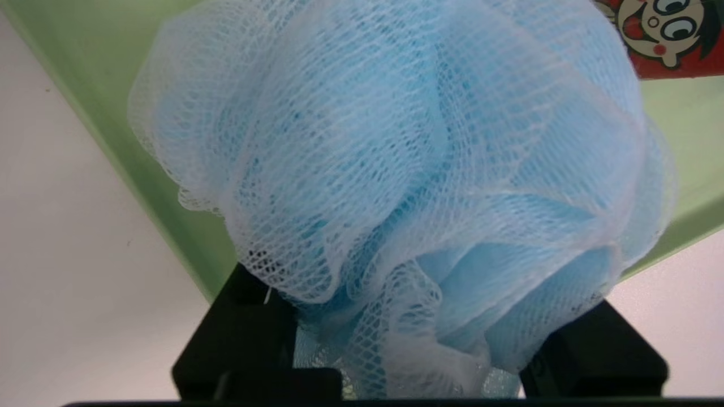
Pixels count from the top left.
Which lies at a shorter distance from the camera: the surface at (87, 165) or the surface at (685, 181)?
The surface at (87, 165)

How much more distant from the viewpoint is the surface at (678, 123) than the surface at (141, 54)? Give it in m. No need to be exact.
0.04 meters

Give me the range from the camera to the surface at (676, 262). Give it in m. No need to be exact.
0.19 meters

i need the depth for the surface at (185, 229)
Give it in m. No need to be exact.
0.15 meters

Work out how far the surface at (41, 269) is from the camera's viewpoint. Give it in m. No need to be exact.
0.14 meters

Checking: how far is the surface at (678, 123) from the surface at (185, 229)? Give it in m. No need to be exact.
0.23 meters

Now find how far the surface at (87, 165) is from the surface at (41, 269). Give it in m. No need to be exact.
0.05 meters

